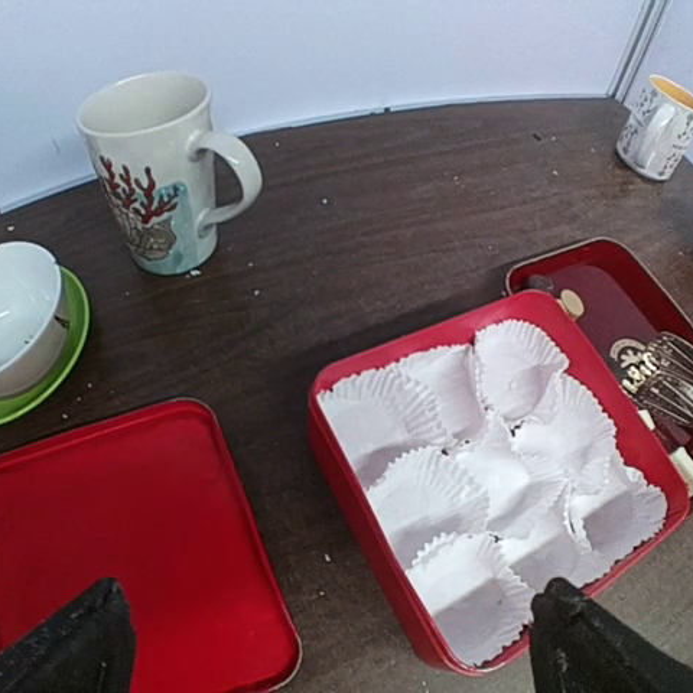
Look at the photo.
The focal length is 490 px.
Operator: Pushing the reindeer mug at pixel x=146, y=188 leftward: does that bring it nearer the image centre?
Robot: no
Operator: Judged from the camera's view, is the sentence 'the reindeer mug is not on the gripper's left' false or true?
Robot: false
